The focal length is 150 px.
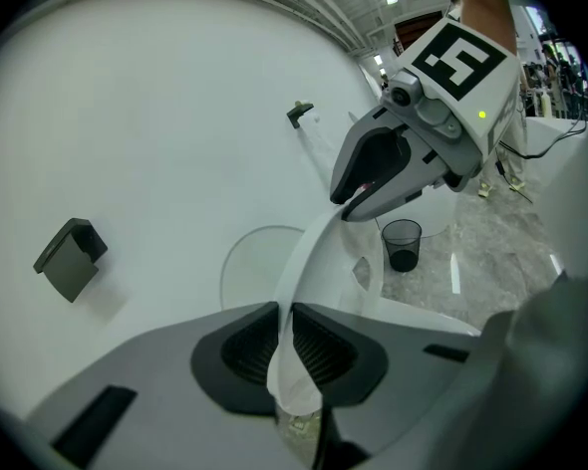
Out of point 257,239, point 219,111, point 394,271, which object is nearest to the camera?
point 257,239

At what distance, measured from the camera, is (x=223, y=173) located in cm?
47.2

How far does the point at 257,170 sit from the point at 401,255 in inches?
38.49

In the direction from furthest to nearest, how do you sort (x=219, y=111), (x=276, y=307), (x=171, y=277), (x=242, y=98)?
(x=242, y=98) → (x=219, y=111) → (x=171, y=277) → (x=276, y=307)

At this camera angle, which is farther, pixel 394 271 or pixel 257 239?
pixel 394 271

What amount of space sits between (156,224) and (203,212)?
5.81 inches

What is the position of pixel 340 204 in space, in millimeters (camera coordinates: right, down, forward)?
(50, -33, 156)

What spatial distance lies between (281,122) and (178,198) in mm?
623

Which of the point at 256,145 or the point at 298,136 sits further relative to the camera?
the point at 298,136

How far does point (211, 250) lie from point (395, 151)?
51.5cm

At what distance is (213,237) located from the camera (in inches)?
17.91

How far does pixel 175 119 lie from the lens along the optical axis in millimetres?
333

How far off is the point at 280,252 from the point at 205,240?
0.943 feet

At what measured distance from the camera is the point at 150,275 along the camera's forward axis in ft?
1.038

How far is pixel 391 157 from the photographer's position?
5.75 inches

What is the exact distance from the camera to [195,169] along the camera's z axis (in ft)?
1.322

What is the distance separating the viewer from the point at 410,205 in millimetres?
850

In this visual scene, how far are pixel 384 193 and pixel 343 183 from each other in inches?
1.67

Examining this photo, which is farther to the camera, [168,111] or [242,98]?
[242,98]

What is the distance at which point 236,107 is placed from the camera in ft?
1.590

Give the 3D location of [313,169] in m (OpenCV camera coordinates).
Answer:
(0.117, -0.382, 0.833)

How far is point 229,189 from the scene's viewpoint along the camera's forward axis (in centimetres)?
49.0

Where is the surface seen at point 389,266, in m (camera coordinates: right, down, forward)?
(0.656, 0.217, 0.937)
